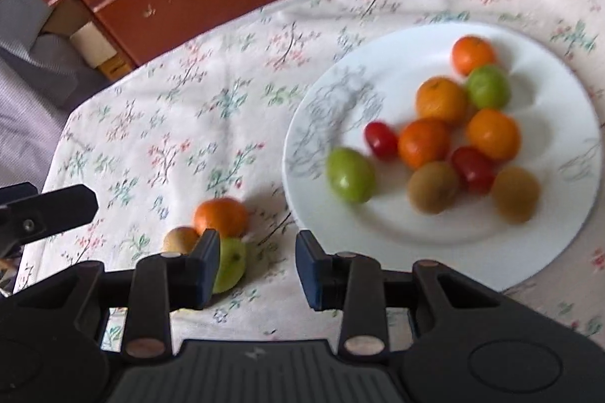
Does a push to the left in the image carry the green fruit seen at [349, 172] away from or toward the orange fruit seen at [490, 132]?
away from

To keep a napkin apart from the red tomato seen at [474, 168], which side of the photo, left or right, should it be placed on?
left

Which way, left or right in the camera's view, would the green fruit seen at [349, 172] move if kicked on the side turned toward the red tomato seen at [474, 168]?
left

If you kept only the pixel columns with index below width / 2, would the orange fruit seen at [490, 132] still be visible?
no

